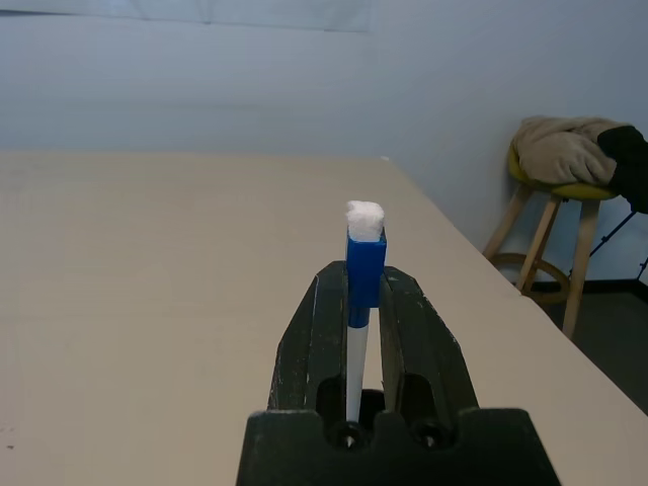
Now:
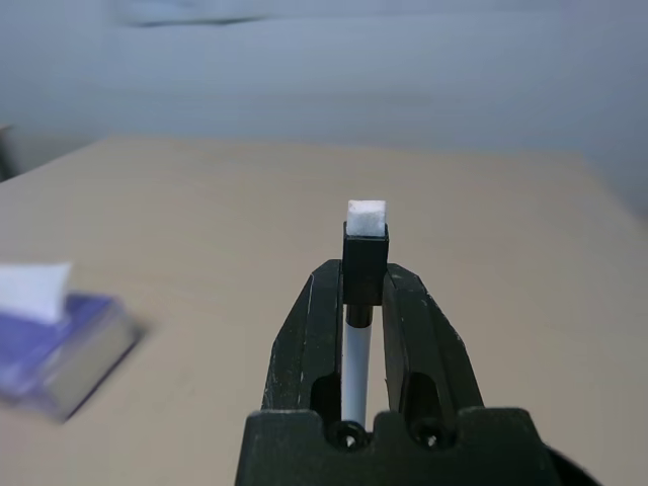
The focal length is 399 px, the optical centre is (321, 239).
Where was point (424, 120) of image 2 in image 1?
[243, 128]
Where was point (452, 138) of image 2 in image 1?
[271, 145]
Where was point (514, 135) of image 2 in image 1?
[326, 140]
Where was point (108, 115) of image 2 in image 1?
out of view
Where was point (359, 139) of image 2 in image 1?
[179, 148]
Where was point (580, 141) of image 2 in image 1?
[378, 144]
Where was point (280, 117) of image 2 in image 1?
[82, 127]
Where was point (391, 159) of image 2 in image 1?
[213, 166]
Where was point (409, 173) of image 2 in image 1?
[233, 179]
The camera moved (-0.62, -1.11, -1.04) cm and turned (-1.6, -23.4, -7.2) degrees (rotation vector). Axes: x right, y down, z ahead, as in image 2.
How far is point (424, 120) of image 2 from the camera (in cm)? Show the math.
In image 1: (243, 128)
Lens distortion: small
Without the rotation = (243, 128) rotated by (1.6, 23.4, 7.2) degrees = (424, 116)
Shift in y = 116 - 120 = -4 px, too small to triangulate
Estimated depth ~ 131.9 cm
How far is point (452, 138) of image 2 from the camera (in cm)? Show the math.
In image 1: (271, 145)
Lens distortion: small
Without the rotation = (271, 145) rotated by (1.6, 23.4, 7.2) degrees = (451, 134)
Shift in y = 134 - 138 = -4 px, too small to triangulate
Estimated depth ~ 132.6 cm
